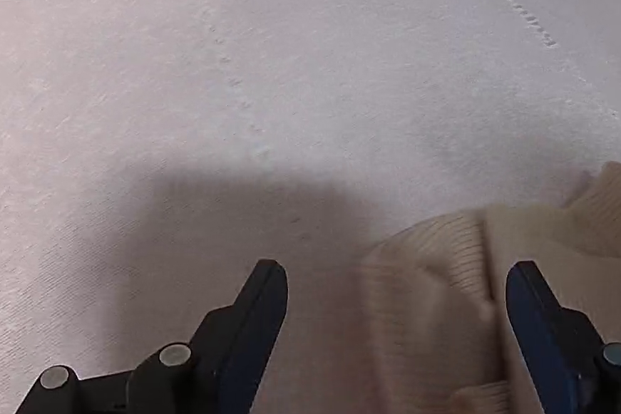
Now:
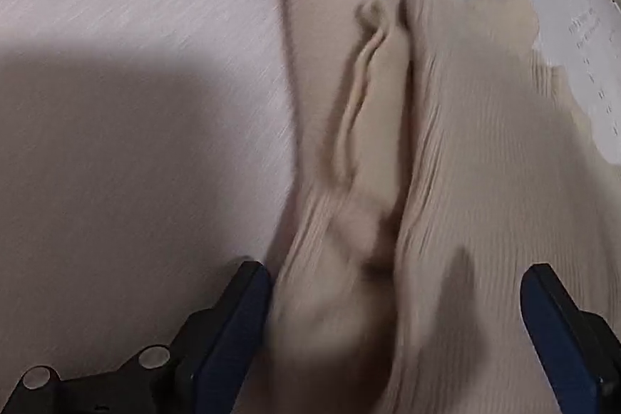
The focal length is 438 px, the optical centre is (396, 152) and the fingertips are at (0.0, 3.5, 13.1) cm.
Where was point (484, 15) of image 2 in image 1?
[590, 221]
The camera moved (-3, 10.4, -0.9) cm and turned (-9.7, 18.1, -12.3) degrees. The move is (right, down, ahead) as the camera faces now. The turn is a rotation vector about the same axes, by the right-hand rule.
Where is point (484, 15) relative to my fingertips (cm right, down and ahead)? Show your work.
In image 1: (590, 221)
Lens distortion: too large to triangulate
Estimated depth: about 27.4 cm
Right of the camera: about 5.8 cm
Down from the camera: about -9.1 cm
Offset = (right, down, depth) - fingertips = (5.8, -9.1, 27.4) - (0.0, 3.5, 13.1) = (5.8, -12.6, 14.3) cm
Would the fingertips close on that exact spot? no
